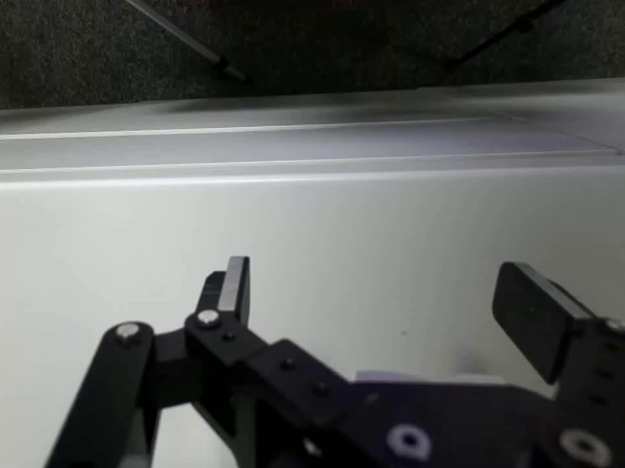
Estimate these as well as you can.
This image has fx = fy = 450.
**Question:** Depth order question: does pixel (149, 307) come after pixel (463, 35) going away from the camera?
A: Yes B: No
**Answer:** B

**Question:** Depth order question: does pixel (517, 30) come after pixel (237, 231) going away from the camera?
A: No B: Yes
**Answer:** B

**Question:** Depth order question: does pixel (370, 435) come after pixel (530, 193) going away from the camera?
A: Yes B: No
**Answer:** B

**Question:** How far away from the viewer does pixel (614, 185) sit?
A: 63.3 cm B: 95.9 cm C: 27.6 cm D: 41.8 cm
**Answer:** C

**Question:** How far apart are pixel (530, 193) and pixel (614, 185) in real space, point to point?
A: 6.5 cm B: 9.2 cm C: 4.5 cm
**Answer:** C

